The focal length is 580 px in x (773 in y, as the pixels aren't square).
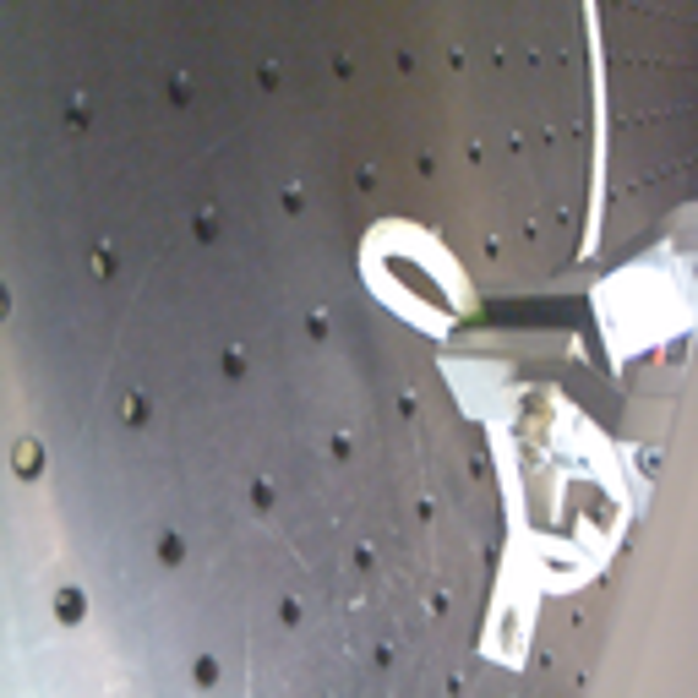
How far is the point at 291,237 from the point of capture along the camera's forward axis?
0.455 feet

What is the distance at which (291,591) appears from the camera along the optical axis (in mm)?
135

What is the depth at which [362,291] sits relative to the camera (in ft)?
0.494

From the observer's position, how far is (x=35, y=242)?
0.105m

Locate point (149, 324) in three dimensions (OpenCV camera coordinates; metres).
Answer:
(-0.042, -0.005, 0.119)

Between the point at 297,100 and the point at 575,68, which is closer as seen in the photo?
the point at 297,100

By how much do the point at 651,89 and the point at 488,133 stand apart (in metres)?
0.162

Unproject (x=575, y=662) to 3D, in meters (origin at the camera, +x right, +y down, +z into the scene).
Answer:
(0.091, 0.092, 0.206)

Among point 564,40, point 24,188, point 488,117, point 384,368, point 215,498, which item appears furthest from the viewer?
point 564,40

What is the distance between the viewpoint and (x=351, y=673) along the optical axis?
5.66 inches

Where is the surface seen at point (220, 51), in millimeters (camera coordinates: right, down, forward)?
(-30, -54, 130)

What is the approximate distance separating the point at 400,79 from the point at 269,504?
0.322ft

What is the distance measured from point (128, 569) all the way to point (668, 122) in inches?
12.53

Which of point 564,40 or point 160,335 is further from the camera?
point 564,40

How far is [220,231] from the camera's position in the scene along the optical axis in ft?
0.420

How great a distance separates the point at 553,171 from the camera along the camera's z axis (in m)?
0.208

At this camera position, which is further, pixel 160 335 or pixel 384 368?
pixel 384 368

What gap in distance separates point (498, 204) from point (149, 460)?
128mm

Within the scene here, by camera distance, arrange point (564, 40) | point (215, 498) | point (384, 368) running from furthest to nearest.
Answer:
1. point (564, 40)
2. point (384, 368)
3. point (215, 498)

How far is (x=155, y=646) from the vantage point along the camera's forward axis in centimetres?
11.4

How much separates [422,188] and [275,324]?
0.058 meters

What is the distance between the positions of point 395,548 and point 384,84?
0.320 ft

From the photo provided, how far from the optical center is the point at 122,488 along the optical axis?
4.47 inches
